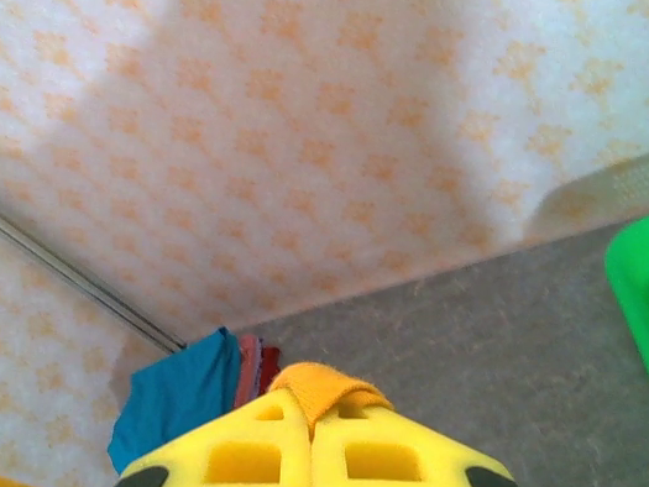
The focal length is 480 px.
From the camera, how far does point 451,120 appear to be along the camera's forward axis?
2.054 feet

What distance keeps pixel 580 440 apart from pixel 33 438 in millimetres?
824

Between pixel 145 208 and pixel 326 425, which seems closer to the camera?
pixel 326 425

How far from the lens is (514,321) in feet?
2.212

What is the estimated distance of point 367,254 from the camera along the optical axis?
2.713 ft

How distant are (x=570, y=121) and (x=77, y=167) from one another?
0.722 m

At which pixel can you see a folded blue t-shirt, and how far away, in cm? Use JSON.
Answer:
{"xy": [182, 397], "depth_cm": 76.2}

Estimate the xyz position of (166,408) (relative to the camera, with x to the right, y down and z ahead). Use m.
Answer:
(-0.251, 0.262, 0.766)

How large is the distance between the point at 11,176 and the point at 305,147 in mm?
508

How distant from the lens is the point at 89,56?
0.616 metres

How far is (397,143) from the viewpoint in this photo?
2.169ft

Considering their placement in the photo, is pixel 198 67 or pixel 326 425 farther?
pixel 198 67

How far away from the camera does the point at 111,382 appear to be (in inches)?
37.76

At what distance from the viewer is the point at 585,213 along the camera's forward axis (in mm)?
706

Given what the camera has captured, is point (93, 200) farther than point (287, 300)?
No

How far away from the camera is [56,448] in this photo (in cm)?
83.0

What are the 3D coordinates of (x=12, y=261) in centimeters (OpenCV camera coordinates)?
(-56.4, 3.2, 85.8)

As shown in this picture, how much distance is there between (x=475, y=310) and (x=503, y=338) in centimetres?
6.5
